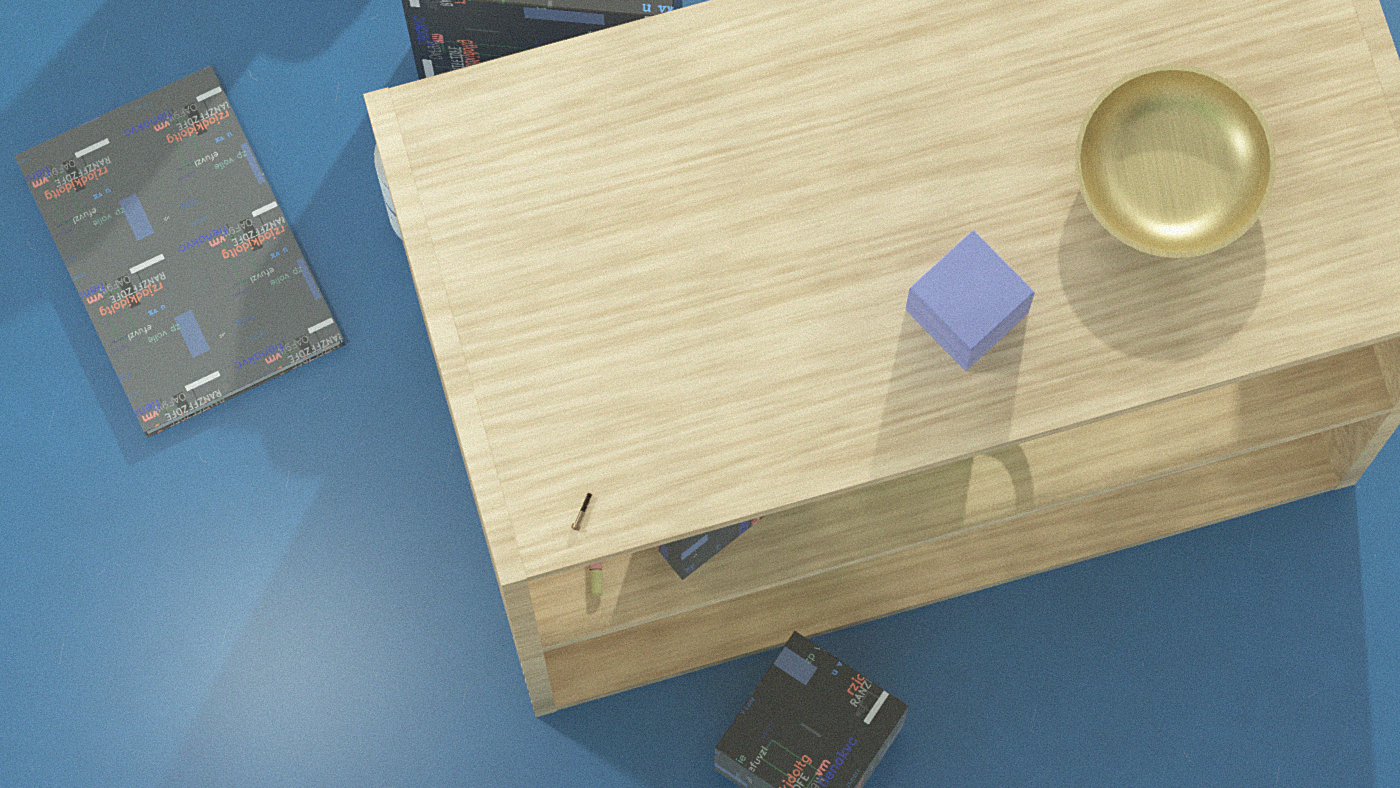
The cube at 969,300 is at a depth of 209 centimetres.
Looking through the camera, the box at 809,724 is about 243 centimetres away.
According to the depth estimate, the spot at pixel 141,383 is 256 centimetres from the camera.
